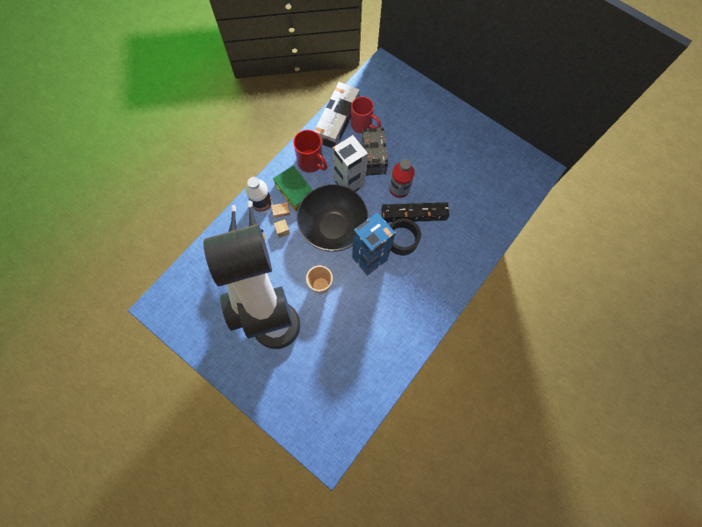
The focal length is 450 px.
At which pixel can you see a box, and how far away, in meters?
(416, 212), 1.289 meters

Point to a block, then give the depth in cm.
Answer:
(280, 210), 130.7 cm

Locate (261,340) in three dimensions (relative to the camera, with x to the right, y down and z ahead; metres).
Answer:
(-0.233, 0.201, 1.180)

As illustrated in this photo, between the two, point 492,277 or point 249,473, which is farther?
point 492,277

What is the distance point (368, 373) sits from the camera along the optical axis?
119.3 centimetres

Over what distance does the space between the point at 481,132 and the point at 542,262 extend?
84.2 centimetres

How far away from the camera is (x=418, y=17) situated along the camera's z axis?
1301mm

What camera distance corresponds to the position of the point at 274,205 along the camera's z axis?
1.31 m

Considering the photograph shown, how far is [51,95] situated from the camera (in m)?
2.23

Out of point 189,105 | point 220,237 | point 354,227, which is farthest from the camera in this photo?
point 189,105

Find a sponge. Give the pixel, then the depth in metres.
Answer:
(292, 186), 1.308 metres

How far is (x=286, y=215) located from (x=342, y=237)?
0.18 metres

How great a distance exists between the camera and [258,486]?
172.2 centimetres

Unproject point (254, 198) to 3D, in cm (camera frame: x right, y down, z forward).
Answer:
(-26.5, -17.6, 123.1)

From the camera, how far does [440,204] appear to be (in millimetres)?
1298

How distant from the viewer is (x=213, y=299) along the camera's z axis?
4.086 ft

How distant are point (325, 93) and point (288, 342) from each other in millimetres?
1504

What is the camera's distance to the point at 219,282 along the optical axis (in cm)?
84.3

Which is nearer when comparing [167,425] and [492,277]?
[167,425]

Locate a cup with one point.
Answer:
(319,279)

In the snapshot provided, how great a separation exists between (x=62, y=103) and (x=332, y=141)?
1662 millimetres
